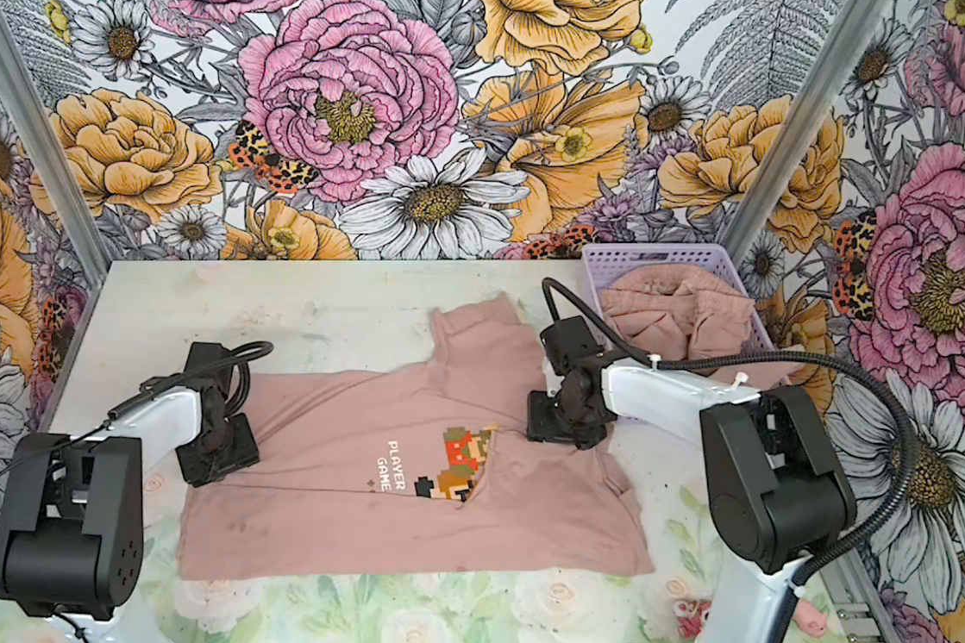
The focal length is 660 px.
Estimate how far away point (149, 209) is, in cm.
117.7
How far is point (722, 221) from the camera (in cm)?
121.6
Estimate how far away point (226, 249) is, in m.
1.254
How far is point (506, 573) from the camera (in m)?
0.872
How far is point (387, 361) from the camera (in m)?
1.103
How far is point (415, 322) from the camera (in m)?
1.156
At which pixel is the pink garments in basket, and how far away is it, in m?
(670, 310), 1.074 m
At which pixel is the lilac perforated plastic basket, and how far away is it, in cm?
(602, 260), 118.0 cm
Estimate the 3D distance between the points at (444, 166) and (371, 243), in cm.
21.3
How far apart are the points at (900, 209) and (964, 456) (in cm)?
31.8
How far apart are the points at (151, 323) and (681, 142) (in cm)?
95.0
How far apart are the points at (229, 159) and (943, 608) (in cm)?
116.9
